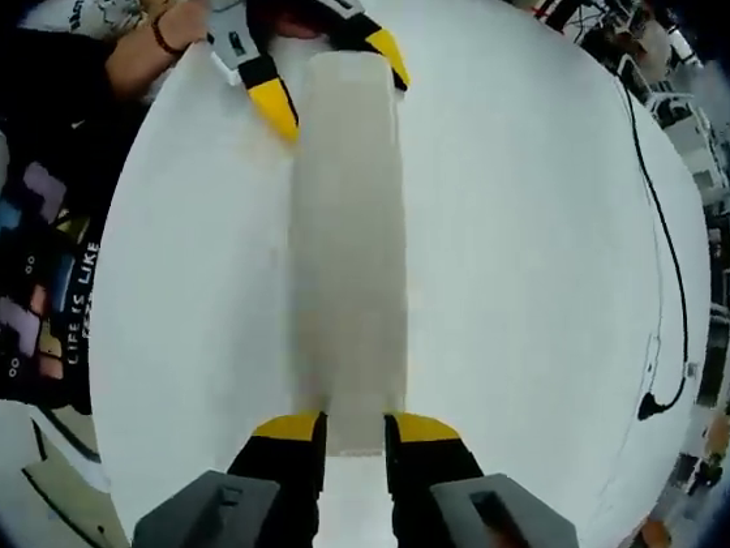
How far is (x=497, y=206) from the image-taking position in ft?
0.552

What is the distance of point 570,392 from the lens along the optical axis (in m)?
0.166

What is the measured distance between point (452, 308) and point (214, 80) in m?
0.248

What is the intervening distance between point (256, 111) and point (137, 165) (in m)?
0.103

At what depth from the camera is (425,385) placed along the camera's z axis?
5.99 inches

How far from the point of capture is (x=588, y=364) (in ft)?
0.559

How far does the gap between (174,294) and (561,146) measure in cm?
32.6

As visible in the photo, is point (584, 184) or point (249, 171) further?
point (584, 184)

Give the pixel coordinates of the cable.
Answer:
(679, 275)

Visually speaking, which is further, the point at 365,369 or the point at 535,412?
the point at 535,412

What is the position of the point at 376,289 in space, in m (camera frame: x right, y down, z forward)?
(0.005, 0.007, 0.126)

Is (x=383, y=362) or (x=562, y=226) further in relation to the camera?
(x=562, y=226)

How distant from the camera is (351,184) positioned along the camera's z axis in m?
0.131

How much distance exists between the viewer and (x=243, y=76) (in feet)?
0.411

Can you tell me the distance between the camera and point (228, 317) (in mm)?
143

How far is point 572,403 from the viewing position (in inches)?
6.50

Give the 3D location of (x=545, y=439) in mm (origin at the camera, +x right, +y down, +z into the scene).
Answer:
(150, 133, 159)

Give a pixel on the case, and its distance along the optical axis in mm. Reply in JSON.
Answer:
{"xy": [348, 251], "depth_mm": 127}

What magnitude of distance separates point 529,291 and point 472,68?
0.194 m
